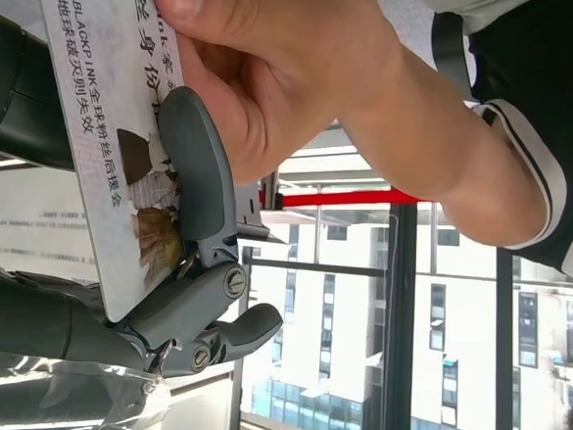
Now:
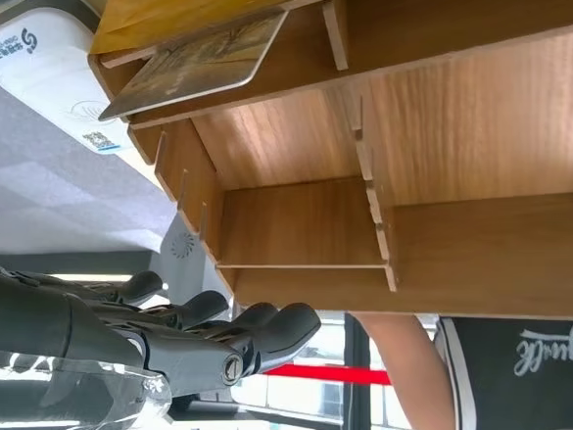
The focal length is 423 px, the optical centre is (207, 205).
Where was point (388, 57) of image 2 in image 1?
out of view
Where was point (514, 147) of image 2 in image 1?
out of view
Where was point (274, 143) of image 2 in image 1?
out of view
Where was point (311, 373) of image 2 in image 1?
[343, 199]
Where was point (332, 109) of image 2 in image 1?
out of view
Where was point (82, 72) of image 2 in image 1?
out of view
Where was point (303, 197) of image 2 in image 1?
out of view
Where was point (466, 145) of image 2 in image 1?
out of view
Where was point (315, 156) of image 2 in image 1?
out of view
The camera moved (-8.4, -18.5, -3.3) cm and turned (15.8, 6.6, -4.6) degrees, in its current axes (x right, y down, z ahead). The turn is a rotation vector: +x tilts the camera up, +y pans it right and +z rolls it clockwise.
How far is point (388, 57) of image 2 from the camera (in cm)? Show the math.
In image 1: out of view, so can't triangulate
Depth ~ 14.1 cm
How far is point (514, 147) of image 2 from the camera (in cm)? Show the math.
In image 1: out of view, so can't triangulate
Depth ~ 19.5 cm
